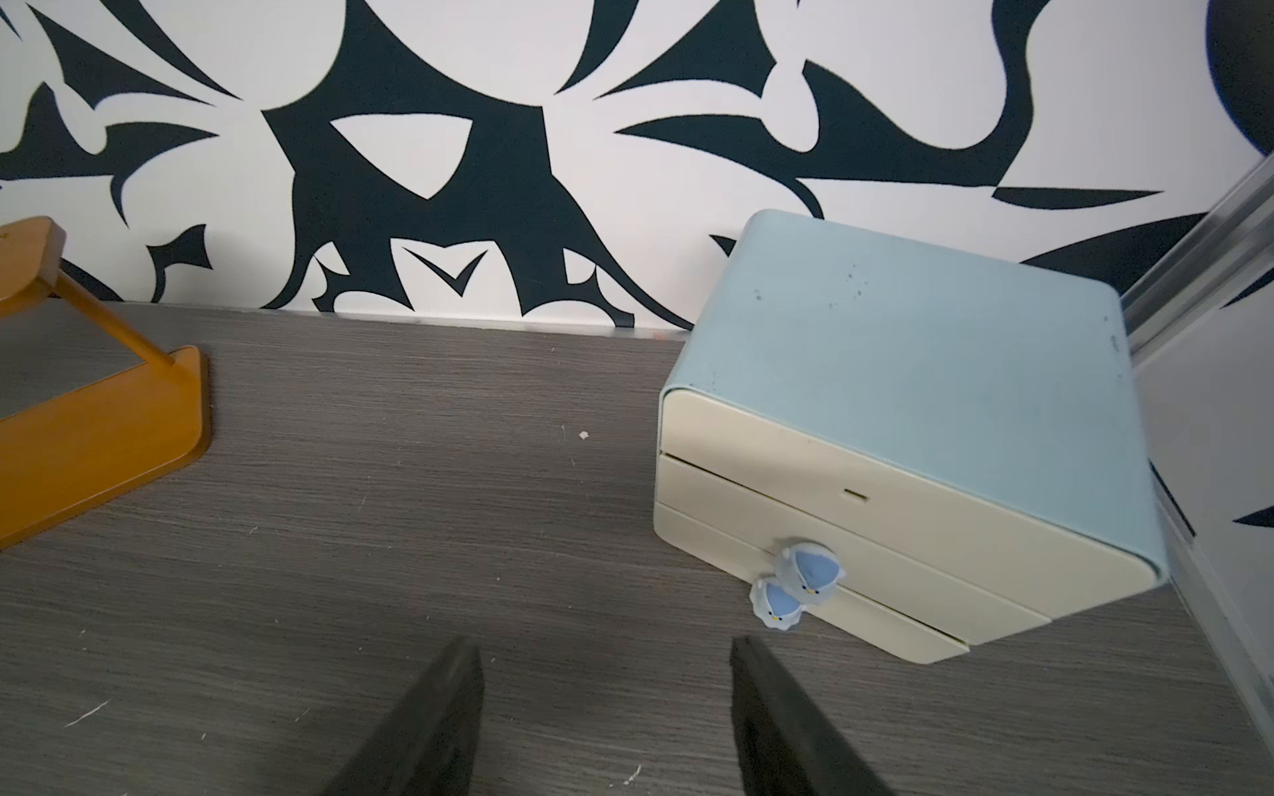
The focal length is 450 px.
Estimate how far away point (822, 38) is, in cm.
27.2
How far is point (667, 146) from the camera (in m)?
0.328
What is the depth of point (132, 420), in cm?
38.0
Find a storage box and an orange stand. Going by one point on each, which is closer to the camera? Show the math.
Storage box: pixel (900, 416), depth ≈ 17.4 cm
Orange stand: pixel (99, 440), depth ≈ 37.0 cm
Comparison: 17.4 < 37.0
Answer: storage box
